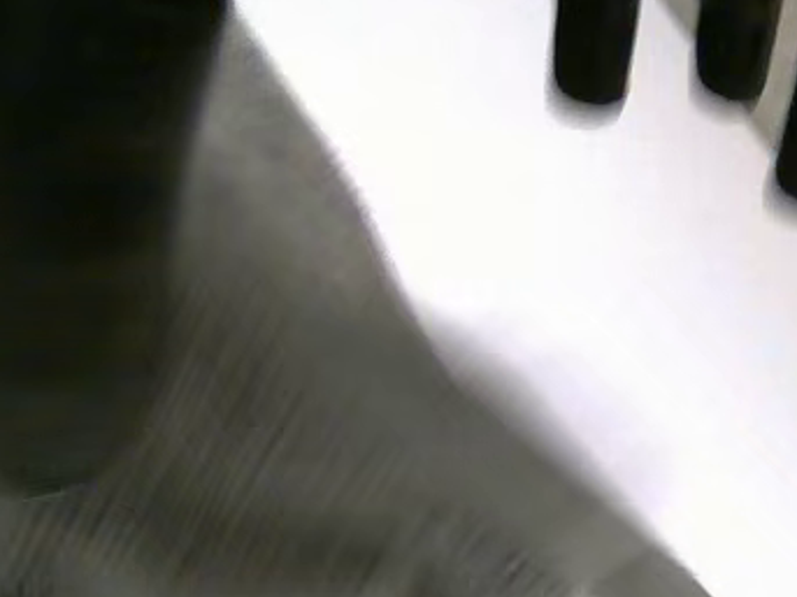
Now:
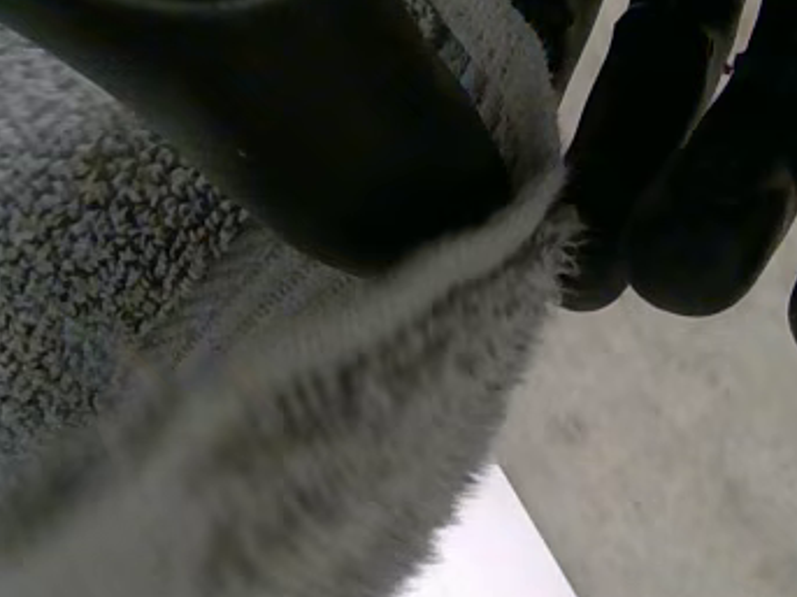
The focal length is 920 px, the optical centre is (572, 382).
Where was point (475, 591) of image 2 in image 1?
[757, 265]
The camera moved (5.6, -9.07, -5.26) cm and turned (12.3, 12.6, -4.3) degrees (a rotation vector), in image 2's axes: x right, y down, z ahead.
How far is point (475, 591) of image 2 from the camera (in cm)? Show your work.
Same point in image 1: (757, 265)
Lens distortion: small
Without the rotation = (757, 265) rotated by (-12.3, -12.6, 4.3) degrees = (552, 471)
Parallax in y = 471 - 591 = -120 px
Pixels from centre = 471 - 382 = 89 px
Depth = (focal length * move down - pixels from centre * move ahead) / parallax = (920 * (-9.07) - 89 * (-5.26)) / (-120) = (-8344.4 - (-468.14)) / (-120) = -7876.26 / (-120) = 65.6 cm
